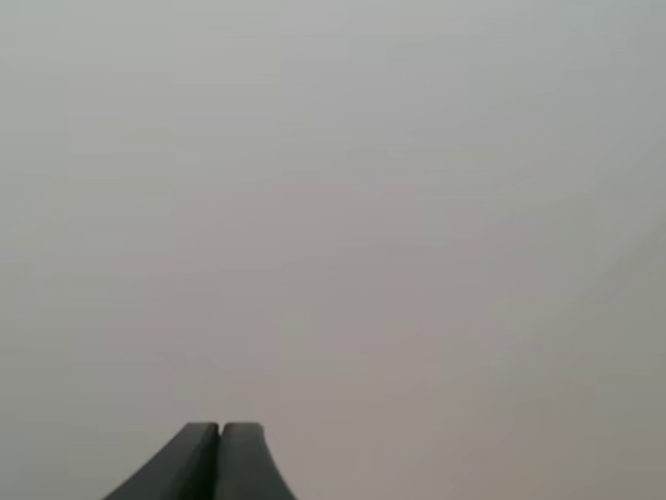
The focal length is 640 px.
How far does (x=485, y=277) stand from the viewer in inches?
17.60

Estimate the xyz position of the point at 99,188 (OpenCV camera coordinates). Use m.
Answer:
(-0.168, -0.044, 0.452)

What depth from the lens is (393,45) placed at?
432 mm

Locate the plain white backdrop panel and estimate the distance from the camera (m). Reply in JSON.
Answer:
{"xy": [296, 196], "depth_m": 0.446}

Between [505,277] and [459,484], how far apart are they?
155mm

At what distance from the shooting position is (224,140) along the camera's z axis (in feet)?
1.457

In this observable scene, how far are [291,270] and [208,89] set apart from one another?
0.450 feet

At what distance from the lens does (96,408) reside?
18.50 inches

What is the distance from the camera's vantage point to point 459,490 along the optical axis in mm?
463

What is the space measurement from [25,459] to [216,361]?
177mm

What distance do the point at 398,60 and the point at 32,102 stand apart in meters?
0.258

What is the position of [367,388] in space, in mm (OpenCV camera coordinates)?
(24, 101, 459)

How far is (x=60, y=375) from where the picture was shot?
468 millimetres

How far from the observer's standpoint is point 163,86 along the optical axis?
442mm

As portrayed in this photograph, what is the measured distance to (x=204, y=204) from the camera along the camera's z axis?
44.9cm
